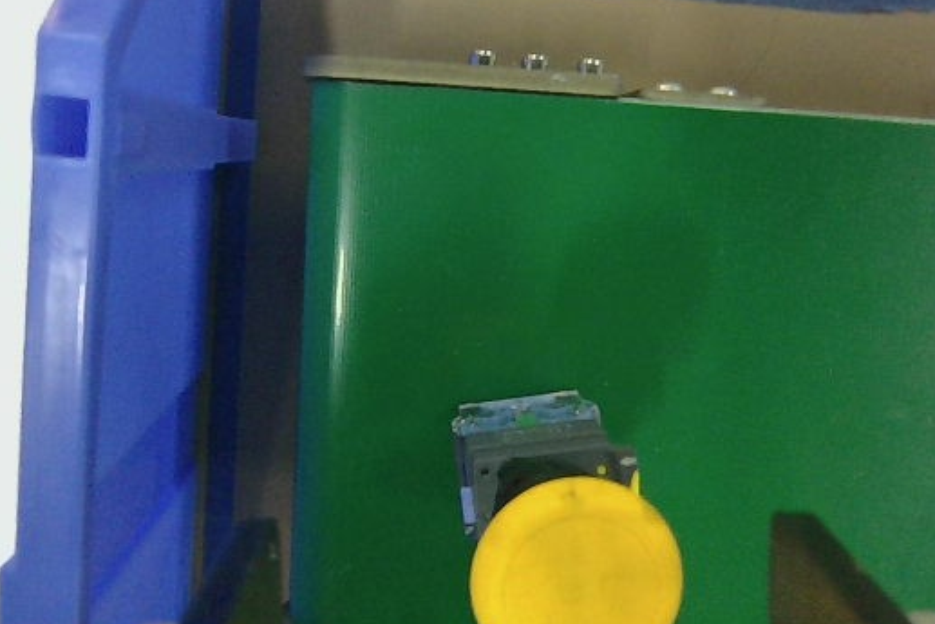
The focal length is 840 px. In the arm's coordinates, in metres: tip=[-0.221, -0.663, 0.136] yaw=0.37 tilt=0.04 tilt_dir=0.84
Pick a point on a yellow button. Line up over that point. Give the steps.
Yellow button: pixel (570, 561)
Going straight down, the gripper lands at: (518, 541)
Error right in the picture ≈ 0.010 m
Error up in the picture ≈ -0.003 m
Picture right, in the arm's axes = (cos(yaw), sin(yaw)) = (cos(0.37), sin(0.37)) = (0.932, 0.362)
Picture up, in the arm's axes = (-sin(yaw), cos(yaw)) = (-0.362, 0.932)
Move = error right × picture right + error up × picture up = 0.010 × (0.932, 0.362) + (-0.003) × (-0.362, 0.932) = (0.010, 0.001) m
Target = tip + move = (-0.221, -0.663) + (0.010, 0.001) = (-0.211, -0.662) m
Distance to move = √(0.010² + 0.001²) = 0.010 m
Already lined up (within 0.02 m)? 0.010 < 0.02, so yes
